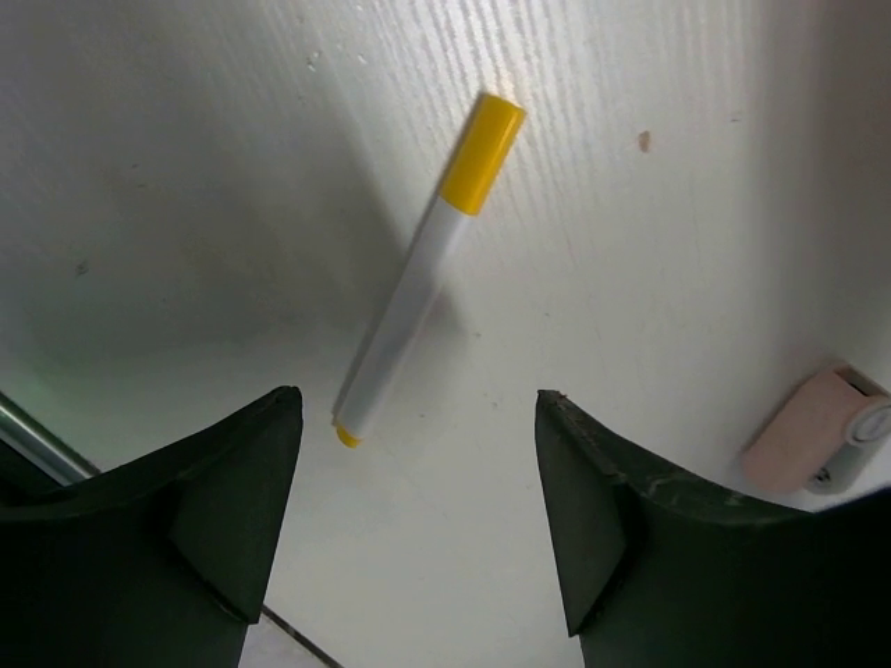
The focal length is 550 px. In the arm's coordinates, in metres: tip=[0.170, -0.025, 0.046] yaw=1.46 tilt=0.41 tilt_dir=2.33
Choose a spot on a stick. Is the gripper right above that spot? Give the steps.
Stick: pixel (425, 272)
Going straight down, the gripper lands at: (389, 331)
Offset right in the picture ≈ 0.013 m
Offset up in the picture ≈ 0.021 m
Picture right, in the arm's axes = (cos(yaw), sin(yaw)) = (cos(1.46), sin(1.46)) = (0.111, 0.994)
Picture up, in the arm's axes = (-sin(yaw), cos(yaw)) = (-0.994, 0.111)
Move = offset right * picture right + offset up * picture up = 0.013 * (0.111, 0.994) + 0.021 * (-0.994, 0.111) = (-0.019, 0.015) m
Target = tip + move = (0.170, -0.025) + (-0.019, 0.015) = (0.151, -0.010) m
Distance to move = sqrt((-0.019)^2 + 0.015^2) = 0.024 m
Lined up (within 0.02 m)? 0.024 >= 0.02, so no
